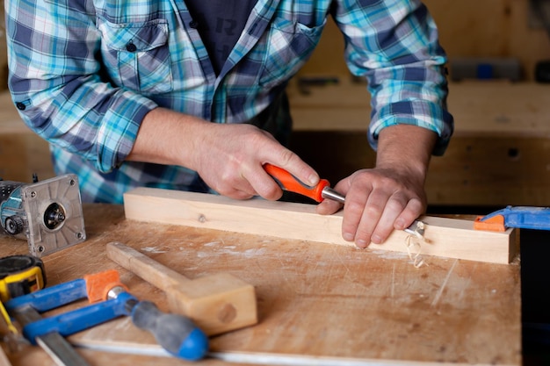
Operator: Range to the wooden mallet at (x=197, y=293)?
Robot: Depth: 1.27 m.
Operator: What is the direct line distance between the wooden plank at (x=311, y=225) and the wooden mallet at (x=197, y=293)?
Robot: Approximately 0.32 m.
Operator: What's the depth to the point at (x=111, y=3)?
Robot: Estimated at 1.63 m.
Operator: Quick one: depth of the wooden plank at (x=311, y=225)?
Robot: 1.55 m or so.
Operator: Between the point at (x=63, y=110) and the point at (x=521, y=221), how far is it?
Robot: They're about 0.71 m apart.
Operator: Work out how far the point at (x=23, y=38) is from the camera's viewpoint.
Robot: It's 1.62 m away.
